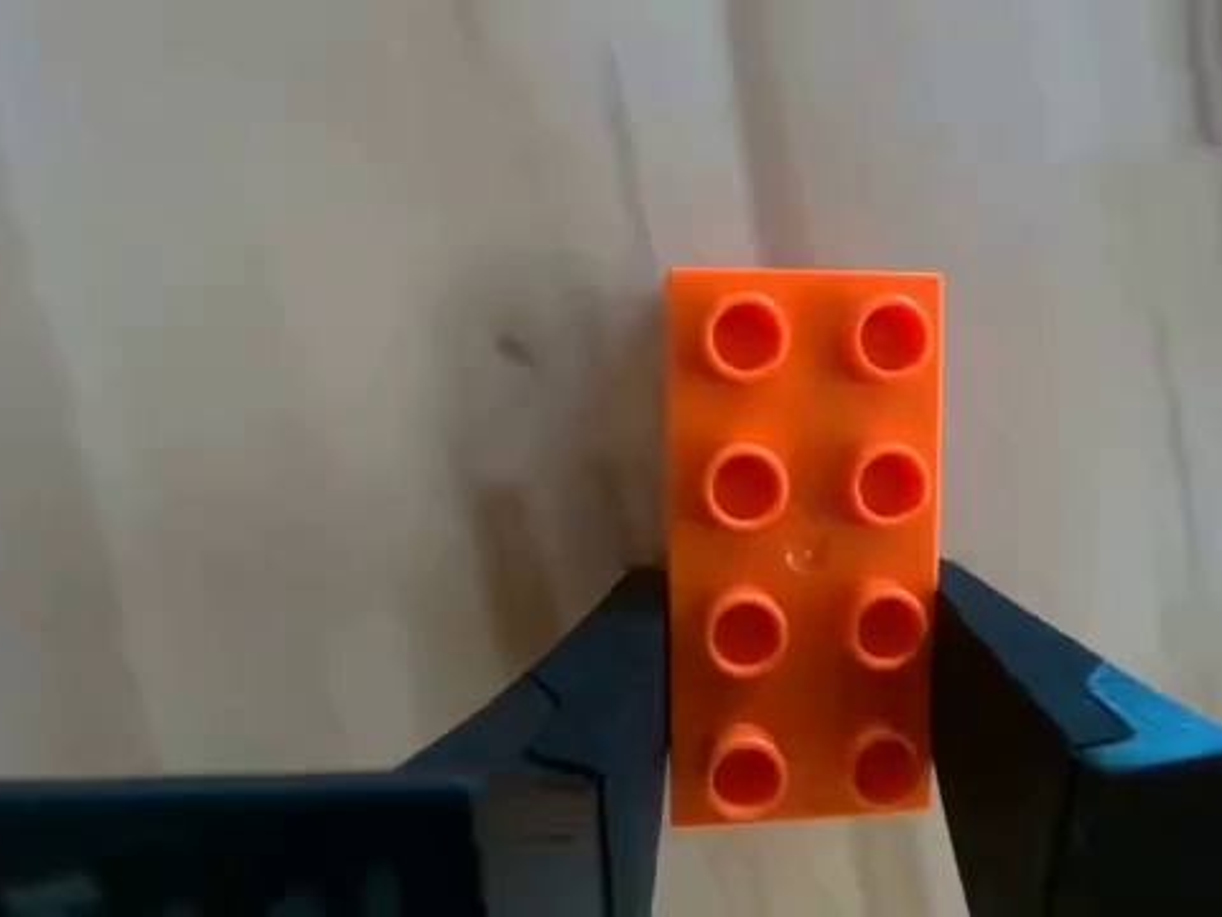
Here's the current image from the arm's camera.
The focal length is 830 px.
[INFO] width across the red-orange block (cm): 3.0
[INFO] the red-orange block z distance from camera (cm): 9.1
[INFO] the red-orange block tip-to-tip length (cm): 6.1
